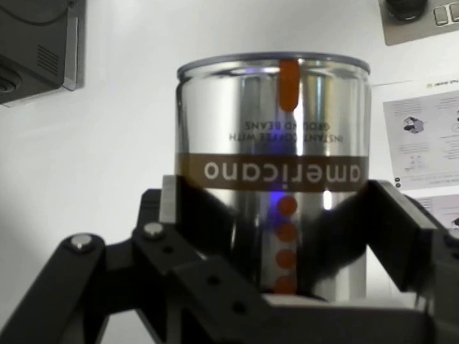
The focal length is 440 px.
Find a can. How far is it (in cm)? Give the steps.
Pixel: (270, 106)
Edge pixels: (176, 174), (367, 177)
Span in pixels = √((367 - 176)² + (177 - 174)²) = 191 px
True span ≈ 6.6 cm
Distance from the camera = focal length · true span / span in pixels = 440 · 6.6 / 191 = 15.2 cm
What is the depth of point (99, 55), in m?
0.801
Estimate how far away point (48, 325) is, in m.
0.089
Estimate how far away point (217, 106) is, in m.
0.146
